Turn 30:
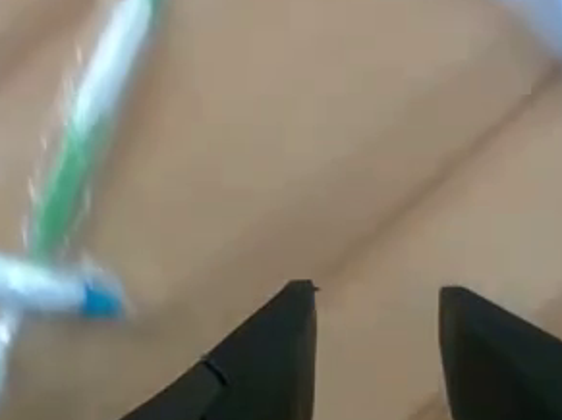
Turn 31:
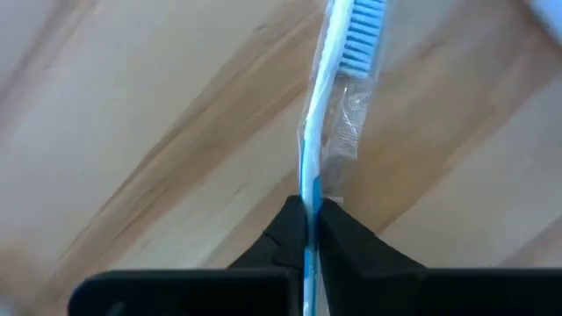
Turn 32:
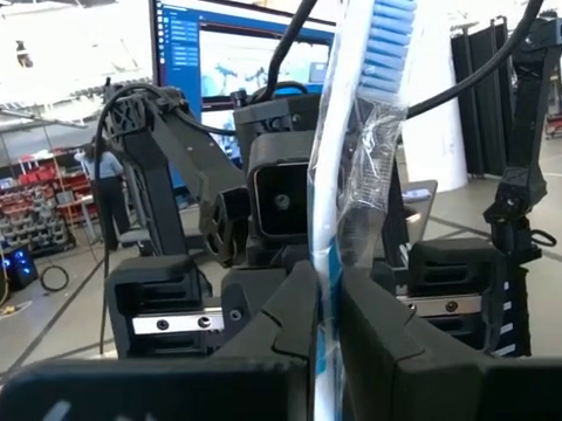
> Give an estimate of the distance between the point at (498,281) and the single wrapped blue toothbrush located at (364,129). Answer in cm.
~12 cm
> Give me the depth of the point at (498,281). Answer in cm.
~17 cm
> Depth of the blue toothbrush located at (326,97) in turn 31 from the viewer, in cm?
~10 cm
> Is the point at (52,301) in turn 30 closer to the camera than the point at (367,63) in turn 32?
No
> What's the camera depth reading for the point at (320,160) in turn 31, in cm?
~10 cm
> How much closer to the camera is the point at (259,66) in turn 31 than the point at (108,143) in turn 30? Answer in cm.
14 cm
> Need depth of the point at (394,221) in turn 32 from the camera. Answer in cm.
~62 cm
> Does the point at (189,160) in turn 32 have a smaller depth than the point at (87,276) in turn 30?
No
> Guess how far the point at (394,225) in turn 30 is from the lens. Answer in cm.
~22 cm
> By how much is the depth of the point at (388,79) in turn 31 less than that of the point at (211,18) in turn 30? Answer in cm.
14 cm
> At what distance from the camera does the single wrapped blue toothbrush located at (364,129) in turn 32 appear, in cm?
~10 cm
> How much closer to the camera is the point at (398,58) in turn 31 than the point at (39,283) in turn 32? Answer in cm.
432 cm
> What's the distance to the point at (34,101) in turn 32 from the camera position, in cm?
~448 cm
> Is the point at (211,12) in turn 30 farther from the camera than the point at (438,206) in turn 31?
Yes
